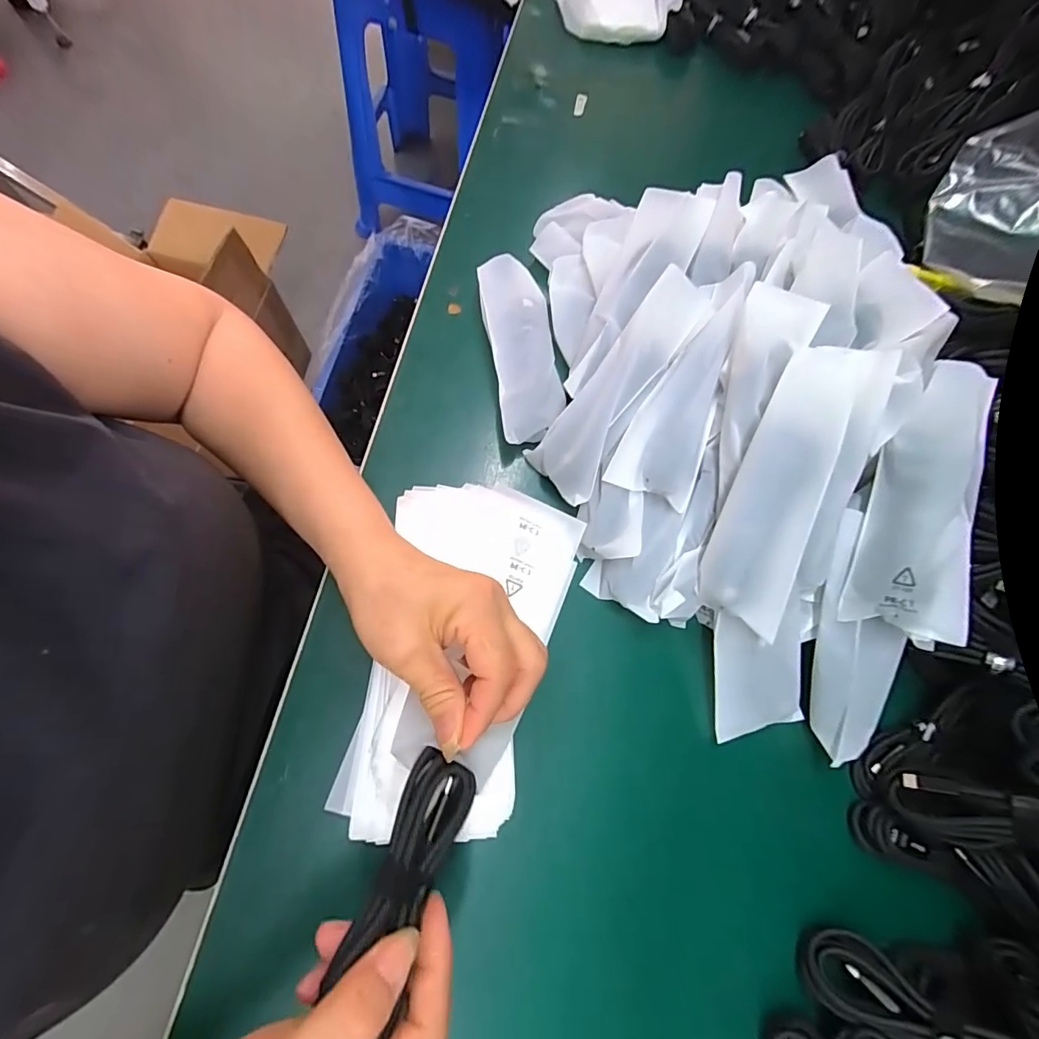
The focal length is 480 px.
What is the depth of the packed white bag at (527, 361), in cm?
36.4
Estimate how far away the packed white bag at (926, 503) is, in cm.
28.2
